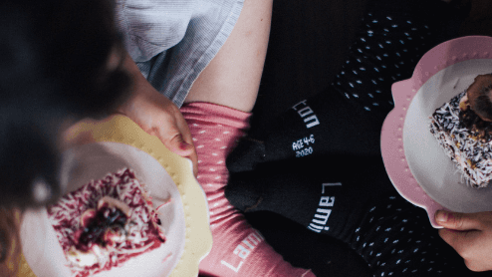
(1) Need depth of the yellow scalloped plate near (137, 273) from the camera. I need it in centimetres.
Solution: Depth: 52.0 cm.
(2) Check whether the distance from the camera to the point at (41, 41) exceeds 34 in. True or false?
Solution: False
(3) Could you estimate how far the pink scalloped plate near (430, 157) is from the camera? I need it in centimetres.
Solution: Its depth is about 56.0 cm.
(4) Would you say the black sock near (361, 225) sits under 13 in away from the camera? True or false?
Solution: False
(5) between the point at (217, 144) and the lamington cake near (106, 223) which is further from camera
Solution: The point at (217, 144), it's more distant.
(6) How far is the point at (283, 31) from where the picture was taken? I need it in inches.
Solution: 26.3 in, roughly.
